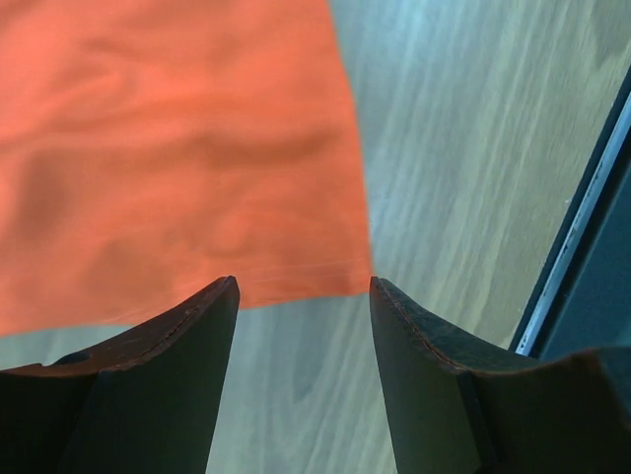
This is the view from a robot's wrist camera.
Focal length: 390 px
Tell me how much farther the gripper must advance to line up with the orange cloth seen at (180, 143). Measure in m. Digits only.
0.051
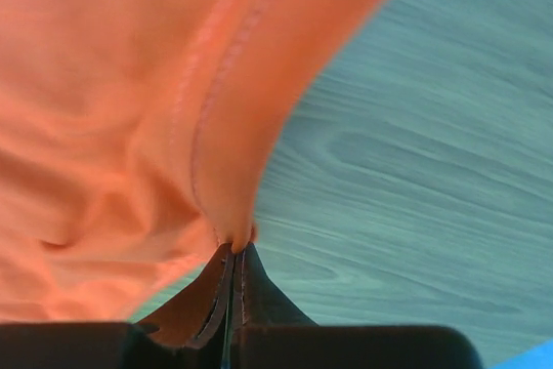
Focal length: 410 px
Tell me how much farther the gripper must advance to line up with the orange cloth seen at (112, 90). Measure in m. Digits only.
0.026
